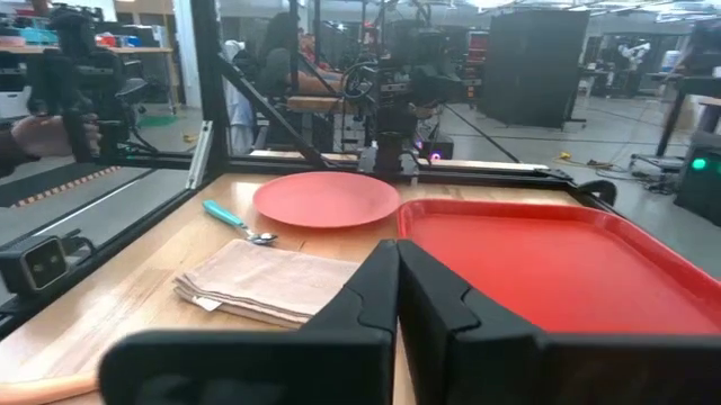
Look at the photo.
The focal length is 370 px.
Q1. Tell me which way, left or right, the TCP should go for the napkin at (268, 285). Answer in a sentence.
A1. The napkin lies to the gripper's left.

Q2. lateral offset of the spoon at (261, 240) from the gripper fingers? Answer in a sentence.
A2. The horizontal offset in the image from the tool tip to the spoon at (261, 240) is 13.9 cm to the left.

Q3. Gripper vs the napkin in the camera picture: move up or move down to point straight at it? Answer in a sentence.
A3. As shown by the wrist cam, the gripper reaches the napkin in aim by moving down.

Q4. How far forward, along the gripper's axis, is the spoon at (261, 240) from the tips of the jaws? Answer in a sentence.
A4. Ignoring sideways offset, the spoon at (261, 240) is ahead of the fingertips along the tool axis by 33.3 cm.

